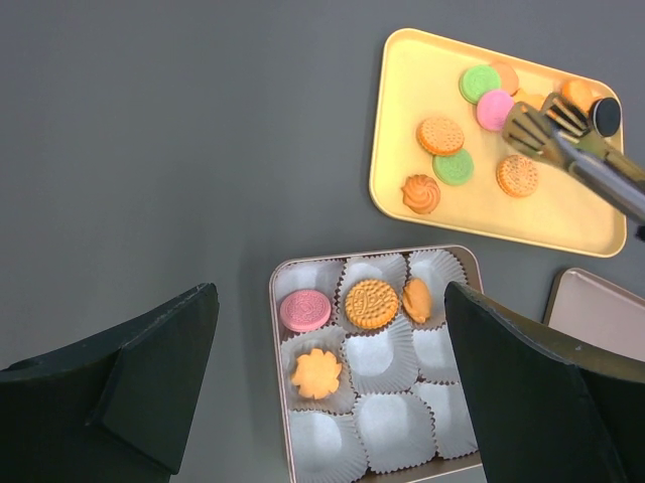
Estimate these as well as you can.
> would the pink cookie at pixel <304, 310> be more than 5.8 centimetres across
No
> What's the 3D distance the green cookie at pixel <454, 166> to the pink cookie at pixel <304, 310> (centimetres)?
22.1 centimetres
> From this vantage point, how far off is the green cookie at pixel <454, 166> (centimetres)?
41.6 centimetres
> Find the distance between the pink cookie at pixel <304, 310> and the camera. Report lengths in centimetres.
33.9 centimetres
